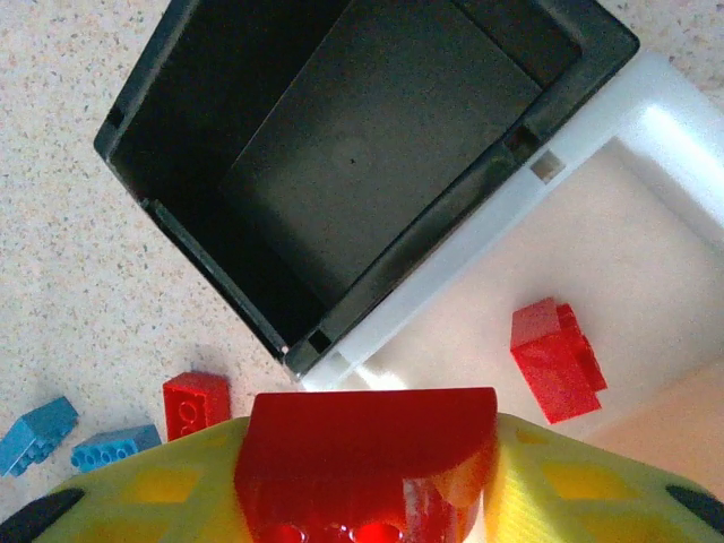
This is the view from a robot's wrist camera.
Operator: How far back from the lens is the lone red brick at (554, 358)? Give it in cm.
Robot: The lone red brick at (554, 358) has a depth from the camera of 16.0 cm.
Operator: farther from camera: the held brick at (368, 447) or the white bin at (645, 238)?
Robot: Between the held brick at (368, 447) and the white bin at (645, 238), the one lying at greater depth is the white bin.
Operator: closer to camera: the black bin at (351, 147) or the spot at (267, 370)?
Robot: Checking the black bin at (351, 147) against the spot at (267, 370), the one with less depth is the black bin at (351, 147).
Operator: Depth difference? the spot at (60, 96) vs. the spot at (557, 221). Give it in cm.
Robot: The camera's distance to the spot at (60, 96) is greater than its distance to the spot at (557, 221) by 8.3 cm.
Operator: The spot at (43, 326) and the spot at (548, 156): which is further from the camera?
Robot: Of the pair the spot at (43, 326) and the spot at (548, 156), the one farther out is the spot at (43, 326).
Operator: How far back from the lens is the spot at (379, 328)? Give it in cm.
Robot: The range from the camera to the spot at (379, 328) is 14.4 cm.
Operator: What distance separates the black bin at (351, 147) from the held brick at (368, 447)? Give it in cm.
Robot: distance from the black bin at (351, 147) to the held brick at (368, 447) is roughly 16.5 cm
